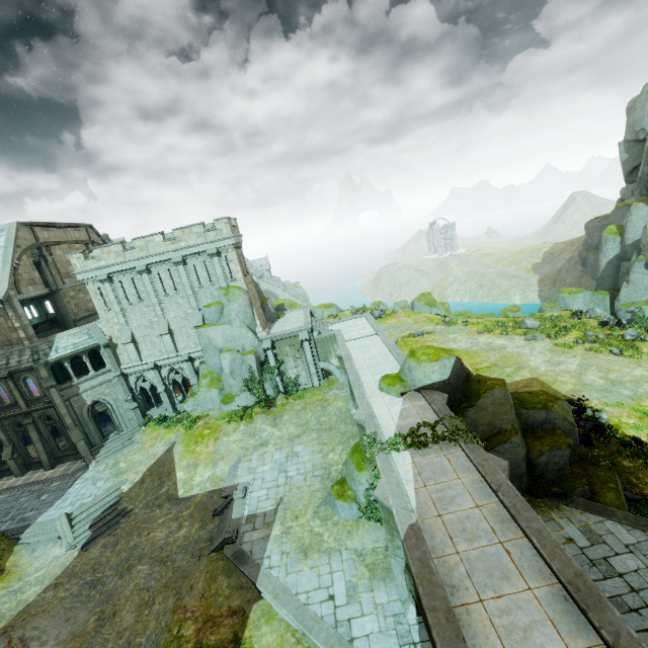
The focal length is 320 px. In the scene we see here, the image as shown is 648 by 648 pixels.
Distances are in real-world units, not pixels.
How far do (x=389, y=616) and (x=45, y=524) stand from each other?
23320 millimetres

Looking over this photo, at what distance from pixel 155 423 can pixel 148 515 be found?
10222 mm

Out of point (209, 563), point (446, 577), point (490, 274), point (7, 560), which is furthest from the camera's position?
point (490, 274)

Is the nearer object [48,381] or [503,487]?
[503,487]

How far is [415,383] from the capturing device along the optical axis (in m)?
18.2

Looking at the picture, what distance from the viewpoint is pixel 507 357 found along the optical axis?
28.7 m

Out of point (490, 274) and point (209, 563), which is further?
point (490, 274)

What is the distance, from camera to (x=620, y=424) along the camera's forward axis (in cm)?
1900

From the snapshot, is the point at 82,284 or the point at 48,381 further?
the point at 82,284

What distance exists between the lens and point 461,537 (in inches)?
392

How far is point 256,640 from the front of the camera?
44.5 ft

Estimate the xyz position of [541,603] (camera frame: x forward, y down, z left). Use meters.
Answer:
(7.98, 6.89, -5.35)

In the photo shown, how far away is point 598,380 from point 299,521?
893 inches

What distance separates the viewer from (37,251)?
28.7m

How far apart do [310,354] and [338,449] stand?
400 inches

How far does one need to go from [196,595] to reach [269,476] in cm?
696

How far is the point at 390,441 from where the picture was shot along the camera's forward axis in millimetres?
14195

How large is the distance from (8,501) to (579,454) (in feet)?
130

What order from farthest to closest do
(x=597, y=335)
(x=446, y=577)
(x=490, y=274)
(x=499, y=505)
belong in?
(x=490, y=274)
(x=597, y=335)
(x=499, y=505)
(x=446, y=577)

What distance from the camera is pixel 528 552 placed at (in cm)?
914

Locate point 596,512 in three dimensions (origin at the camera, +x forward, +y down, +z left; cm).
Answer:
(1445, 842, -1217)

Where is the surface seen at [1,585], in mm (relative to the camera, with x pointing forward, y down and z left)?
(18547, 14982, 18460)

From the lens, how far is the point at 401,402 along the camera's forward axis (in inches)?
691
